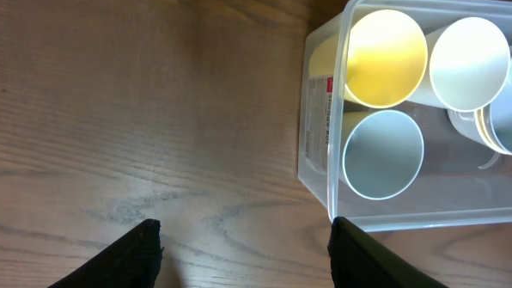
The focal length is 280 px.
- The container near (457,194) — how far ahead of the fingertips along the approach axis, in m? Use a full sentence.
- Counting only the direction the gripper points, the container near (457,194) is ahead of the jaw tips by 0.223 metres.
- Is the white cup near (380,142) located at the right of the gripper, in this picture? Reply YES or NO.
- YES
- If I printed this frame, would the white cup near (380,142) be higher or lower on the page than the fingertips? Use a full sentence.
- The white cup near (380,142) is higher in the frame.
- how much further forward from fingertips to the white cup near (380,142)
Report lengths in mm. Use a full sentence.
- The fingertips would draw even with the white cup near (380,142) after a forward move of 171 millimetres.
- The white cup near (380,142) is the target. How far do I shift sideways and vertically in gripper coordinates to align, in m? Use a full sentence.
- The sideways and vertical offset from the gripper's axis to the white cup near (380,142) is 0.139 metres to the right and 0.055 metres down.
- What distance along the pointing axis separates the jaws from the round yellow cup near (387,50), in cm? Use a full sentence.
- The approach depth from the fingertips to the round yellow cup near (387,50) is about 19.1 centimetres.
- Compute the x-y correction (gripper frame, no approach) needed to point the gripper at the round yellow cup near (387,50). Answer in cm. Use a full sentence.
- To line the gripper up with the round yellow cup near (387,50) in its own frame, it should move 13.5 centimetres to the right and 2.9 centimetres up.
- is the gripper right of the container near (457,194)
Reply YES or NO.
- NO
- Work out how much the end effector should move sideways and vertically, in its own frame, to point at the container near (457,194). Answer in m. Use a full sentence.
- To line the gripper up with the container near (457,194) in its own frame, it should move 0.288 metres to the right and 0.161 metres down.
